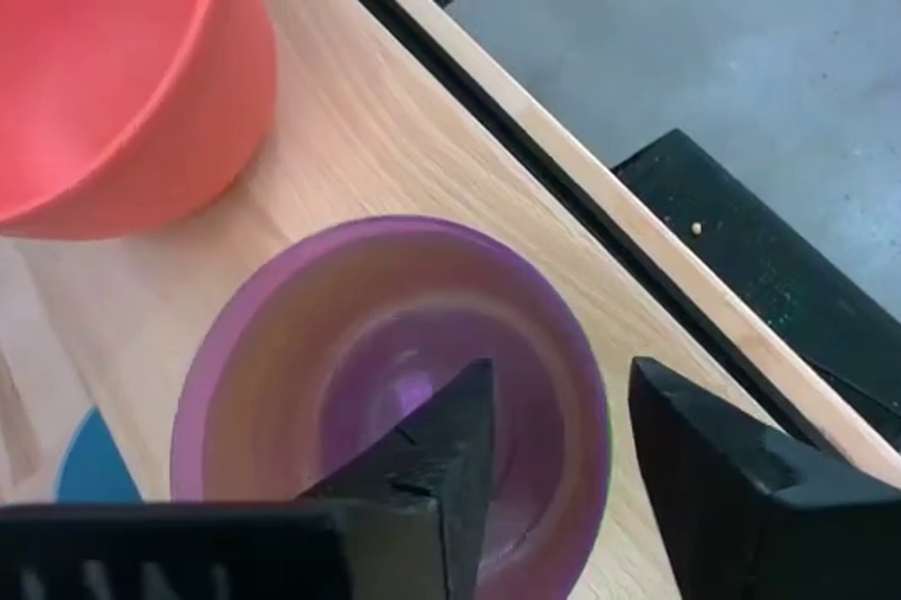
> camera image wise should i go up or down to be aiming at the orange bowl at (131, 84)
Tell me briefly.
Move the hand up.
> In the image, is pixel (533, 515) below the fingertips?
Yes.
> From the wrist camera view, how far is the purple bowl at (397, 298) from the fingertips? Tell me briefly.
Looks like 7.8 cm.
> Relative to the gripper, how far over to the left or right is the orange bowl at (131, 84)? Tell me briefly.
My estimate is 19.2 cm to the left.
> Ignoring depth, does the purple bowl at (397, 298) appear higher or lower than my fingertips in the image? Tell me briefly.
The purple bowl at (397, 298) is higher in the image.
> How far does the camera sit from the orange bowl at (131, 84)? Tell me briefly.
About 25.3 cm.
